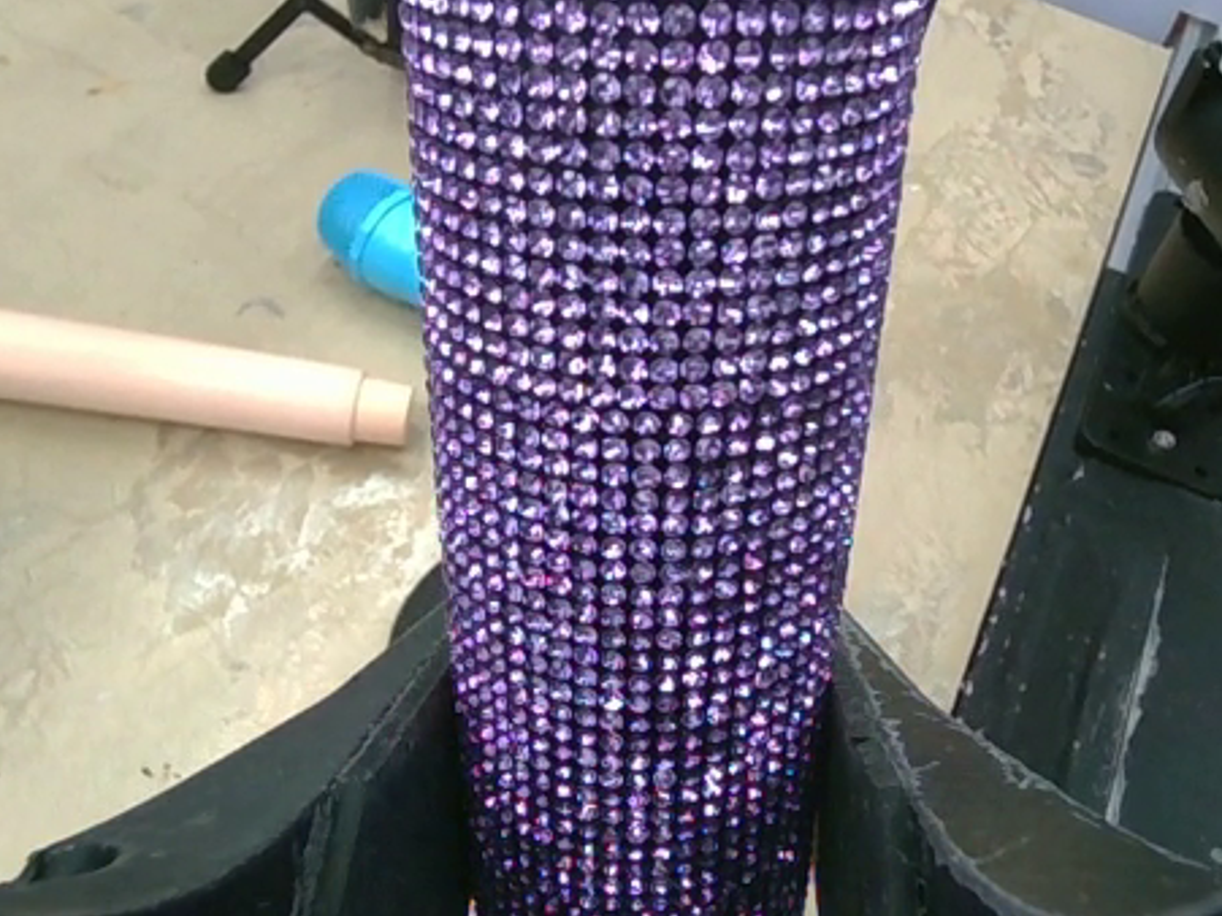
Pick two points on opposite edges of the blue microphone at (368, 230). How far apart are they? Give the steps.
Actual size: about 4.8 cm
Edges: (368, 172), (368, 283)
Size in the image = 283 - 172 = 111 px
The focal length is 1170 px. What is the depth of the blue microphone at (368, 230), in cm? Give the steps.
Depth = focal length * actual size / size in the image = 1170 * 4.8 / 111 = 50.6 cm
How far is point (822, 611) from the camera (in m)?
0.100
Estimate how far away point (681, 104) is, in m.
0.075
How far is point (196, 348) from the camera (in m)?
0.453
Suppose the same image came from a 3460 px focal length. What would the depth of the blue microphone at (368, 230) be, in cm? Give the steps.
Depth = focal length * actual size / size in the image = 3460 * 4.8 / 111 = 149.6 cm
